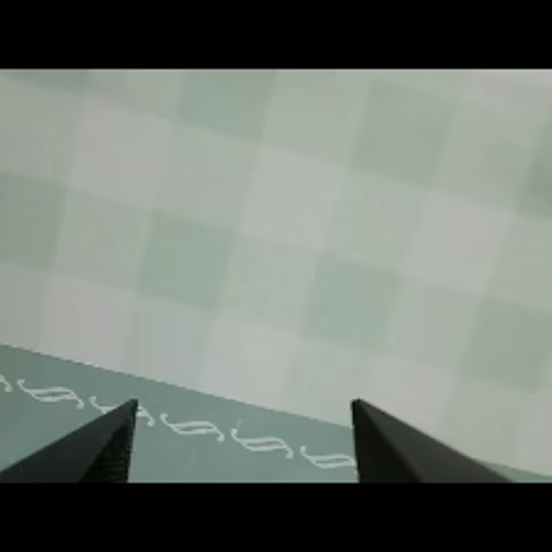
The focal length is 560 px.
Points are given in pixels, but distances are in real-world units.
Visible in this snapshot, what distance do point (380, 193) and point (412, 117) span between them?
0.04 m

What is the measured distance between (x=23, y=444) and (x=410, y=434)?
19.6cm

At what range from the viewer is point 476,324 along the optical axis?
27.0cm

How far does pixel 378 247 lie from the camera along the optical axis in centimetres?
26.3

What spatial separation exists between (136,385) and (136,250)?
0.07 metres

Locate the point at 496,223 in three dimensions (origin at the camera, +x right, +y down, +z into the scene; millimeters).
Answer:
(119, -39, 262)

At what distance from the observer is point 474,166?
0.26m

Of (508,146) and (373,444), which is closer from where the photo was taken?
(373,444)

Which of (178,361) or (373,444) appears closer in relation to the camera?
(373,444)

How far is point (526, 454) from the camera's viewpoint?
0.28 m

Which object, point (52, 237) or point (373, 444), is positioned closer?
point (373, 444)

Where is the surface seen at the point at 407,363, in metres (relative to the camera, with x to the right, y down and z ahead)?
(0.081, 0.027, 0.273)

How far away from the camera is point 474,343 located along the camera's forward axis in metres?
0.27

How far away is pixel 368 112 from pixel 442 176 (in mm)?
45

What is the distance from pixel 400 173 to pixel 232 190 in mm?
76

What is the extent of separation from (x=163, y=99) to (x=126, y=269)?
7.8cm

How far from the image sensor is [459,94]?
0.823 ft

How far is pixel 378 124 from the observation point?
9.95 inches

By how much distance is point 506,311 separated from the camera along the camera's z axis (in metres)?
0.27

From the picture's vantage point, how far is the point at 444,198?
10.20 inches

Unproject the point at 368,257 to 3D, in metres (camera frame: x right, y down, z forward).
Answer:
(0.060, -0.024, 0.264)
